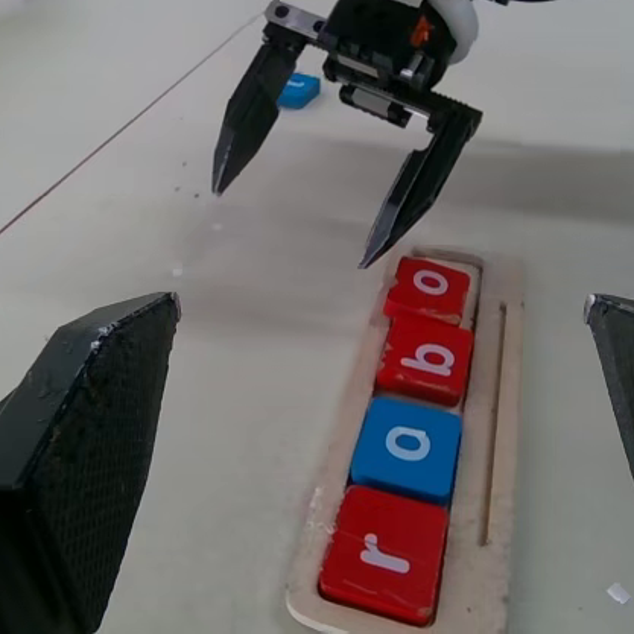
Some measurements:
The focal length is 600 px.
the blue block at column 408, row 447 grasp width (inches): 1.2
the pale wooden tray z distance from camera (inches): 6.2
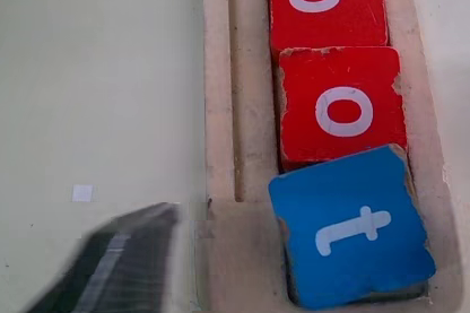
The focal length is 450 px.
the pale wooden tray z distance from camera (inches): 4.0
